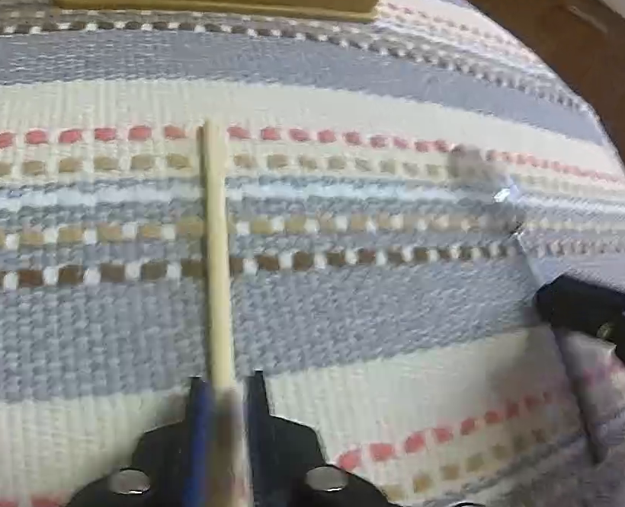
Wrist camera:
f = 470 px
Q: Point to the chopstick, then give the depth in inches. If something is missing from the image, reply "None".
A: (218, 259), 5.9 in
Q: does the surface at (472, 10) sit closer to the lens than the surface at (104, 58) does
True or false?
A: false
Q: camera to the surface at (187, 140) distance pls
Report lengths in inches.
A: about 6.7 in
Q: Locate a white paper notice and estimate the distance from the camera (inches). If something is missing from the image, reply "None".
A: None
